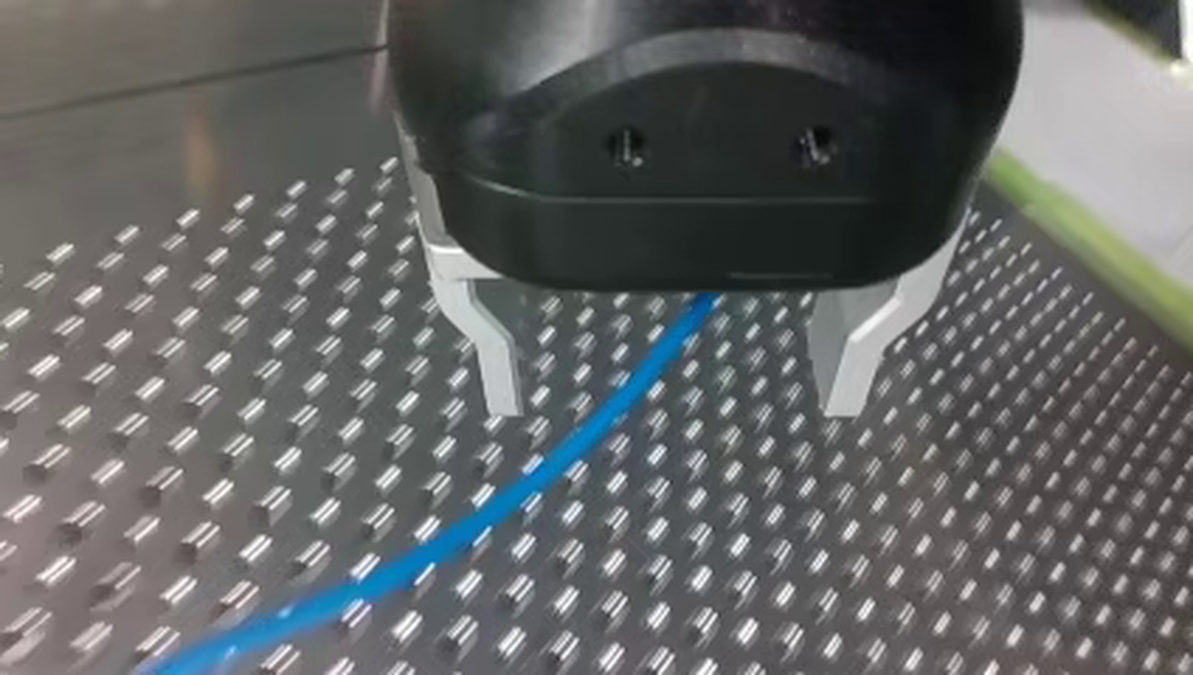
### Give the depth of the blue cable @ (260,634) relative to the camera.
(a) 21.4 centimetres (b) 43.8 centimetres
a

